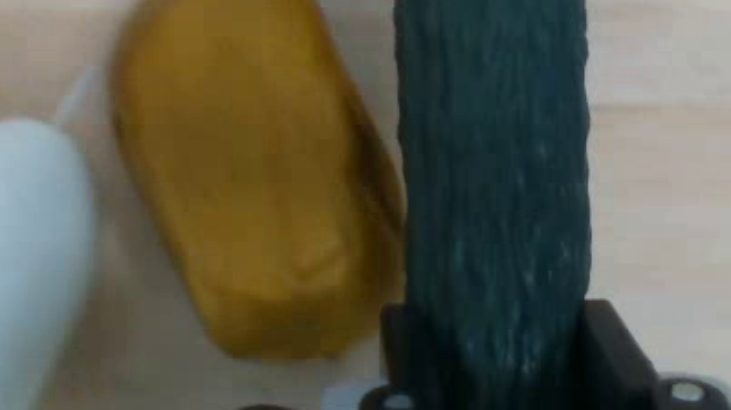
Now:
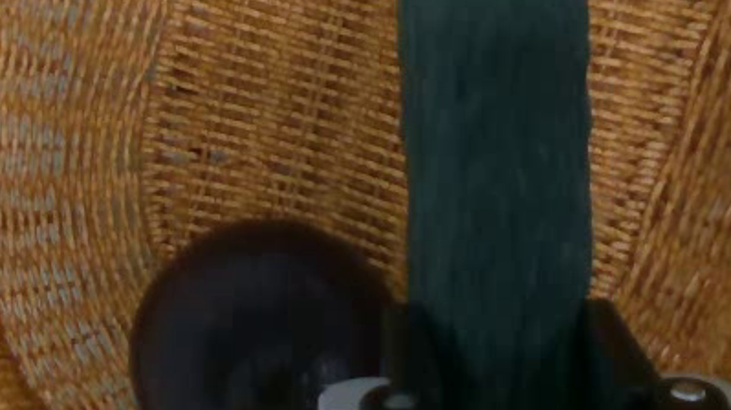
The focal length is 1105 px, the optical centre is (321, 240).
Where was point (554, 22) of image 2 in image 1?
moved
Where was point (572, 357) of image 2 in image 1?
moved
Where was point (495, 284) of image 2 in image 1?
moved
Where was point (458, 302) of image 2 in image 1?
moved
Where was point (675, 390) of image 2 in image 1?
on the gripper
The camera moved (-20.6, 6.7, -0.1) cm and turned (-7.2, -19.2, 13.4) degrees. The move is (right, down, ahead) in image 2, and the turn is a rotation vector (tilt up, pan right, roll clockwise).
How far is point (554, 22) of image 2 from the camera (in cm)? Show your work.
Same point in image 1: it moved, so can't triangulate
Depth by eye ≈ 17.8 cm
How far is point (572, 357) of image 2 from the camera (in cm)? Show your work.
Same point in image 1: it moved, so can't triangulate
Depth by eye ≈ 18.4 cm
